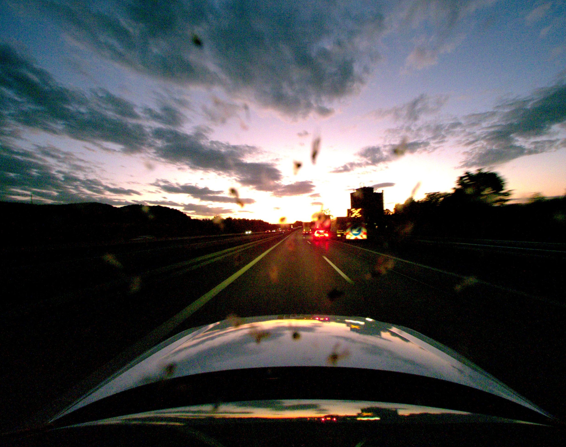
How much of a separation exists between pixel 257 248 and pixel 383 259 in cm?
1077

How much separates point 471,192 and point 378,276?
44971 millimetres

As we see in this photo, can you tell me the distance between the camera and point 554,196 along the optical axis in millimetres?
49822

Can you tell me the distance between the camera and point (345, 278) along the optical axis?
697 cm

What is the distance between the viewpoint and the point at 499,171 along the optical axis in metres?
40.1

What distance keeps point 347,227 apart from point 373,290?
72.8 ft

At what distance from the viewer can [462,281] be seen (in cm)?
612

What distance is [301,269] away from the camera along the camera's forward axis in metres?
8.81

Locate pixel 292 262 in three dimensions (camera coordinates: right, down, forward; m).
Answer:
(0.48, 1.82, 10.64)

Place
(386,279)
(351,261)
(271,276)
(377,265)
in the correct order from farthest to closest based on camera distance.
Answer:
(351,261) > (377,265) > (271,276) > (386,279)

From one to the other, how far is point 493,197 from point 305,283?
4758 cm

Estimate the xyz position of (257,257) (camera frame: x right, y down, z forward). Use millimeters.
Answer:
(-1376, 1898, 12773)

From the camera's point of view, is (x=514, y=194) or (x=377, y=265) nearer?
(x=377, y=265)

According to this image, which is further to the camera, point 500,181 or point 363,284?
point 500,181

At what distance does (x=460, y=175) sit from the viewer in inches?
1723

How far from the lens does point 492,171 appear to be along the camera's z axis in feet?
129

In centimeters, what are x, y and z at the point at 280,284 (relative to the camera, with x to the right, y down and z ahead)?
(-6, 168, 629)

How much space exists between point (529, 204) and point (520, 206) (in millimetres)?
1557

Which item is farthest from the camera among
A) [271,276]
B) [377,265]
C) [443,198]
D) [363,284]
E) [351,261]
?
[443,198]

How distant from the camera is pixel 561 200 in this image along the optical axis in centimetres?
5036

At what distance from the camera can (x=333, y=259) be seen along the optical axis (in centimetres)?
1160

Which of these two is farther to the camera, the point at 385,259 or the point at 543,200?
the point at 543,200

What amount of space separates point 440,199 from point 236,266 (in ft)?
211
